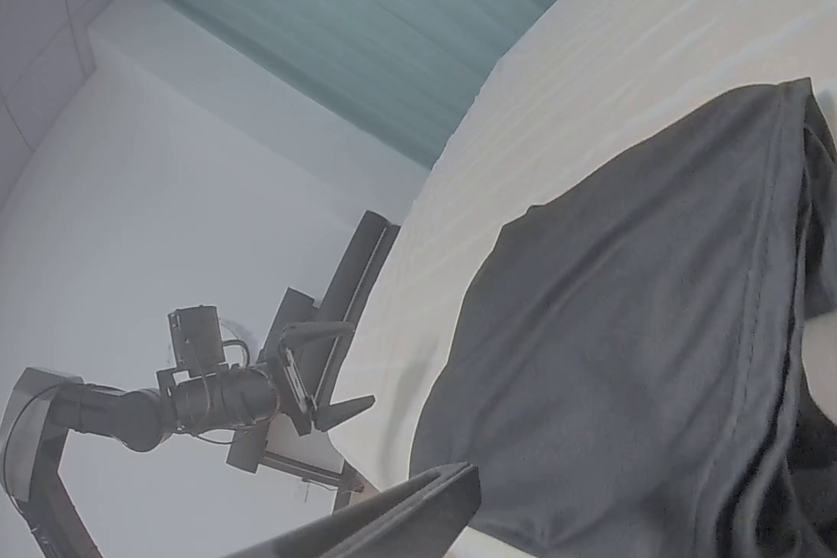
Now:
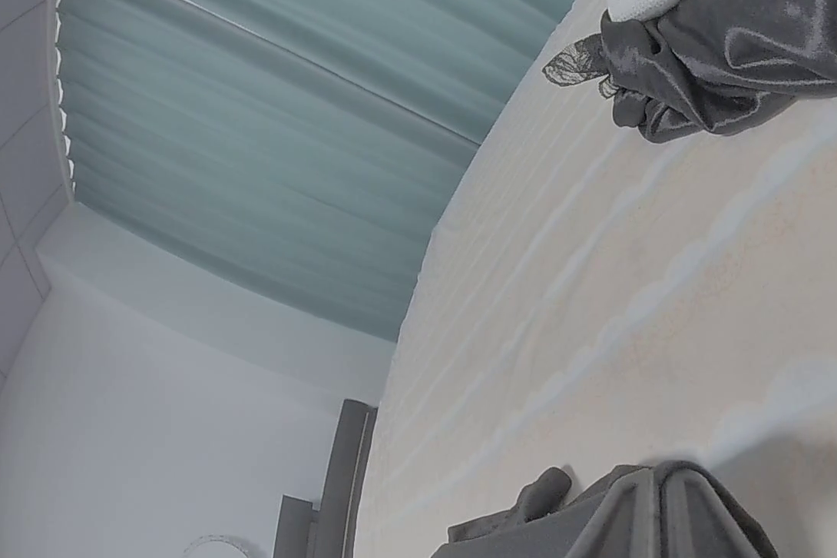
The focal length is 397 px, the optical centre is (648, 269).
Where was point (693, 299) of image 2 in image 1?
[801, 38]
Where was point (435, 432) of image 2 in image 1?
[497, 188]
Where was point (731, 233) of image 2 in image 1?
[836, 6]
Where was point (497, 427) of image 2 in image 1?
[587, 152]
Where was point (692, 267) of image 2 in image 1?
[802, 24]
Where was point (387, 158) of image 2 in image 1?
out of view
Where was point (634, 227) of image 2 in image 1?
[757, 9]
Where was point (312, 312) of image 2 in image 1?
[354, 122]
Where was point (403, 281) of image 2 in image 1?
[451, 109]
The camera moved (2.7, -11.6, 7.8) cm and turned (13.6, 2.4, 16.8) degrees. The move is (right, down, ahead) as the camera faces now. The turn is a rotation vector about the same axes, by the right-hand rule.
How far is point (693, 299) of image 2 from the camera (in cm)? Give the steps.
Same point in image 1: (801, 38)
Lens distortion: too large to triangulate
Depth by eye ≈ 16.1 cm
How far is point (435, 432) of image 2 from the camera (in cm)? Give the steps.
Same point in image 1: (497, 188)
Lens distortion: too large to triangulate
Depth by eye ≈ 41.0 cm
